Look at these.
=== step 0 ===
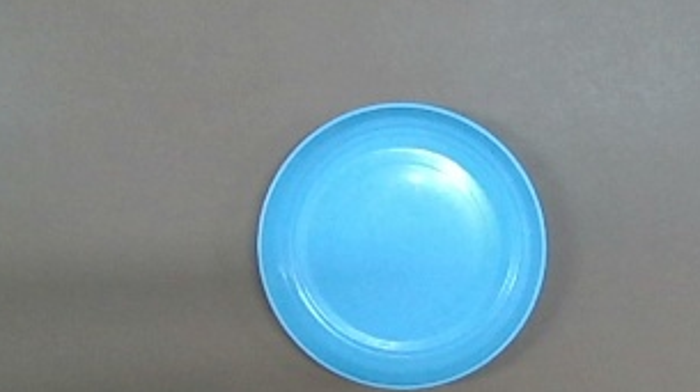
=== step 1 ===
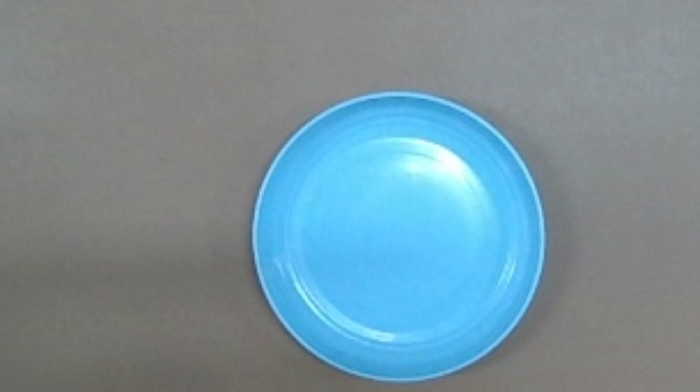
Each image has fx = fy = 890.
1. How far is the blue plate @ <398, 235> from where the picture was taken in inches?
24
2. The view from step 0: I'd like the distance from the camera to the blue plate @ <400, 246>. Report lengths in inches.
25
